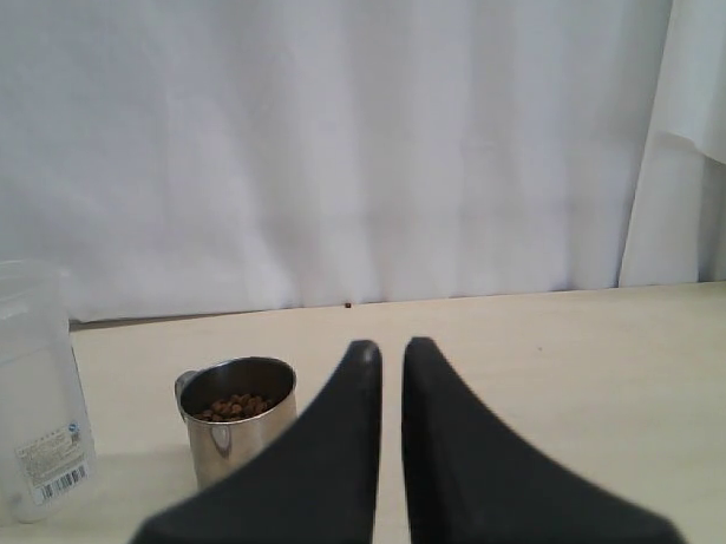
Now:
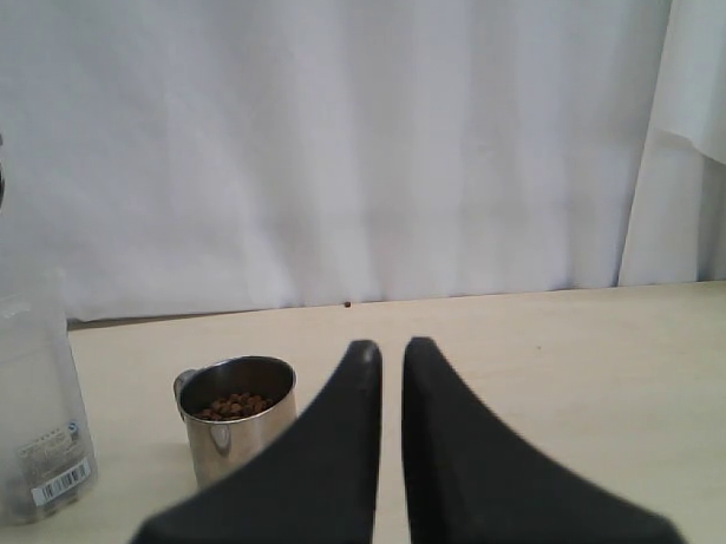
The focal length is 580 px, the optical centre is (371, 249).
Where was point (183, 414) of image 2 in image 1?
[184, 415]
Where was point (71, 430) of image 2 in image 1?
[71, 431]
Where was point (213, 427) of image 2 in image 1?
[213, 428]
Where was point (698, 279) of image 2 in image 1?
[699, 279]
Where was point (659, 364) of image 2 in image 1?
[660, 365]
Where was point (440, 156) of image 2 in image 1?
[441, 157]
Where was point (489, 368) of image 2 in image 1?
[489, 369]
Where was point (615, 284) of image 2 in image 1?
[616, 285]
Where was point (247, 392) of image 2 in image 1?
[247, 393]
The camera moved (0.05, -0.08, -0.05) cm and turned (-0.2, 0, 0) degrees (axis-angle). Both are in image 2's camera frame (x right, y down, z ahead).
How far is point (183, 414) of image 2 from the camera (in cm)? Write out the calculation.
Same point in image 1: (184, 415)
Lens distortion: small
Without the rotation = (184, 415) rotated by (0.2, 0, 0) degrees = (184, 413)
Parallax in x = 184 - 183 = 1 px, too small to triangulate
Depth by eye ~ 39.8 cm
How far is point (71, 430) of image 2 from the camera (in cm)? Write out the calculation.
Same point in image 1: (71, 431)
Lens distortion: small
Without the rotation = (71, 431) rotated by (0.2, 0, 0) degrees = (71, 429)
Parallax in y = 429 - 430 = -1 px, too small to triangulate
Depth by eye ~ 41.4 cm
